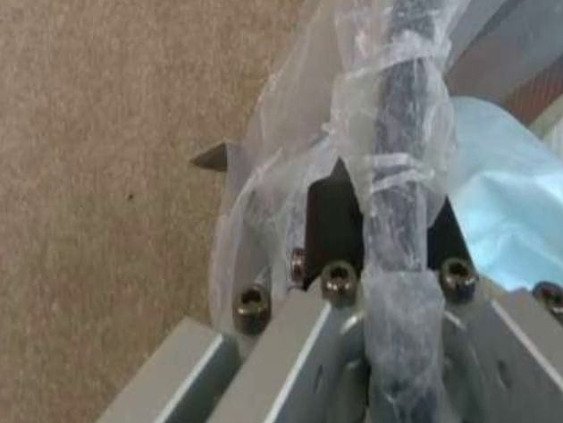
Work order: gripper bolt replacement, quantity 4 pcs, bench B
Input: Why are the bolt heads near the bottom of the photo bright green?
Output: They're dark bronze, not green.
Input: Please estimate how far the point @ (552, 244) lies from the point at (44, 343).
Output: Straight line: 35.7 cm.
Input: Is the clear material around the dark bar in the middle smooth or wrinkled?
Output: It is wrinkled.
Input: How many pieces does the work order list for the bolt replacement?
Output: The work order lists 4 pieces.
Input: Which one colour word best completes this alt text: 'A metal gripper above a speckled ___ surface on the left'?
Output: Brown
